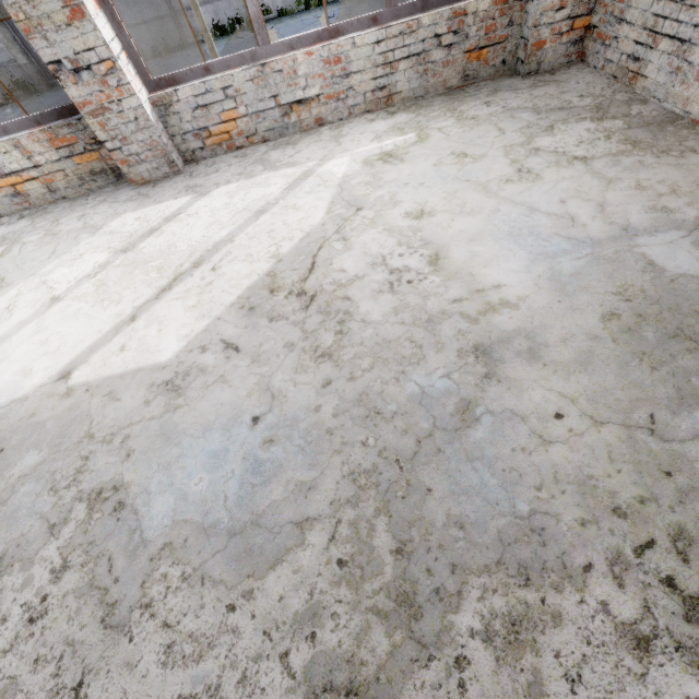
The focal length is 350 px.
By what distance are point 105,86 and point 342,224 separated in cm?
272

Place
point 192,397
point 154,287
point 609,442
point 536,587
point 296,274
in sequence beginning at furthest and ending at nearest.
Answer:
point 154,287 > point 296,274 > point 192,397 > point 609,442 > point 536,587

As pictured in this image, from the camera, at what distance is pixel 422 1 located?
342 centimetres

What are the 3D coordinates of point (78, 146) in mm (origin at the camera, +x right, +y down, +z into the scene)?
(-2958, -2208, 3809)

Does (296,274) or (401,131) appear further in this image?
(401,131)

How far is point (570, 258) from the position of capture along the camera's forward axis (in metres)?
2.19

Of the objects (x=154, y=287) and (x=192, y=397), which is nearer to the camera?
(x=192, y=397)

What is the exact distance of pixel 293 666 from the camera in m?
1.29

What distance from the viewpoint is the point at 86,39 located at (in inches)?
119

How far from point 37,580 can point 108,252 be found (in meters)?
2.70

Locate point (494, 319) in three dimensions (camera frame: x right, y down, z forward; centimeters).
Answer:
(84, -17, 203)

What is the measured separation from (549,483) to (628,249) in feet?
5.24

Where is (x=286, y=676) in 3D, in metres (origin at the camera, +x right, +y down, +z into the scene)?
(-0.23, 1.20, 1.28)

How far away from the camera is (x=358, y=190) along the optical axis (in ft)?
10.2

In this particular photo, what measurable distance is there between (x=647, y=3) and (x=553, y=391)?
142 inches

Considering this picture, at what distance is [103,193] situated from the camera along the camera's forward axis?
4098 millimetres

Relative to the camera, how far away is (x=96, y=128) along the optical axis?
11.6 feet

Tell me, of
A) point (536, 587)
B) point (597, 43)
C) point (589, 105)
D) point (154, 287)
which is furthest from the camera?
point (597, 43)

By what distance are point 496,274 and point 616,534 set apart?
4.86 ft

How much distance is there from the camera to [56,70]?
316cm

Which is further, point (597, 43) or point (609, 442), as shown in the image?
point (597, 43)

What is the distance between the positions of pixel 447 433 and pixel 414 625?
770mm

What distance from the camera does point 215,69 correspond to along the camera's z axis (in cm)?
357
